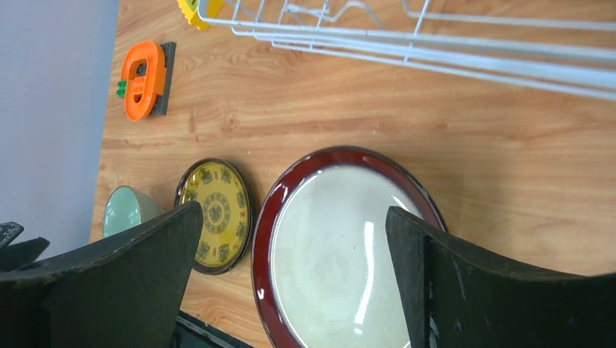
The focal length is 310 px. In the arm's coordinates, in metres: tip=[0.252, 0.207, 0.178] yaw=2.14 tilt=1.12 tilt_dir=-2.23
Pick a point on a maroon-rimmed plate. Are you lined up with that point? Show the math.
Maroon-rimmed plate: at (324, 278)
Where the gripper would land if lowered straight down: (405, 212)
Error right in the picture ≈ -0.062 m
Error up in the picture ≈ -0.059 m
Picture right, in the arm's axes = (cos(yaw), sin(yaw)) = (cos(2.14), sin(2.14)) = (-0.539, 0.842)
Picture up, in the arm's axes = (-sin(yaw), cos(yaw)) = (-0.842, -0.539)
Move = error right × picture right + error up × picture up = -0.062 × (-0.539, 0.842) + (-0.059) × (-0.842, -0.539) = (0.083, -0.020) m
Target = tip + move = (0.252, 0.207) + (0.083, -0.020) = (0.335, 0.187) m
Distance to move = √(0.083² + (-0.020)²) = 0.085 m
Lined up (within 0.02 m)? 0.085 ≥ 0.02, so no
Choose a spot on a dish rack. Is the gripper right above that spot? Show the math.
Dish rack: at (569, 70)
Where the gripper would land if lowered straight down: (405, 212)
Error right in the picture ≈ 0.125 m
Error up in the picture ≈ 0.098 m
Picture right, in the arm's axes = (cos(yaw), sin(yaw)) = (cos(2.14), sin(2.14)) = (-0.539, 0.842)
Picture up, in the arm's axes = (-sin(yaw), cos(yaw)) = (-0.842, -0.539)
Move = error right × picture right + error up × picture up = 0.125 × (-0.539, 0.842) + 0.098 × (-0.842, -0.539) = (-0.150, 0.052) m
Target = tip + move = (0.252, 0.207) + (-0.150, 0.052) = (0.102, 0.259) m
Distance to move = √((-0.150)² + 0.052²) = 0.159 m
Lined up (within 0.02 m)? 0.159 ≥ 0.02, so no
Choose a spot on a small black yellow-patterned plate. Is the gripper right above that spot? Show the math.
Small black yellow-patterned plate: at (212, 184)
Where the gripper would land if lowered straight down: (405, 212)
Error right in the picture ≈ -0.258 m
Error up in the picture ≈ 0.040 m
Picture right, in the arm's axes = (cos(yaw), sin(yaw)) = (cos(2.14), sin(2.14)) = (-0.539, 0.842)
Picture up, in the arm's axes = (-sin(yaw), cos(yaw)) = (-0.842, -0.539)
Move = error right × picture right + error up × picture up = -0.258 × (-0.539, 0.842) + 0.040 × (-0.842, -0.539) = (0.105, -0.239) m
Target = tip + move = (0.252, 0.207) + (0.105, -0.239) = (0.357, -0.032) m
Distance to move = √(0.105² + (-0.239)²) = 0.261 m
Lined up (within 0.02 m)? 0.261 ≥ 0.02, so no
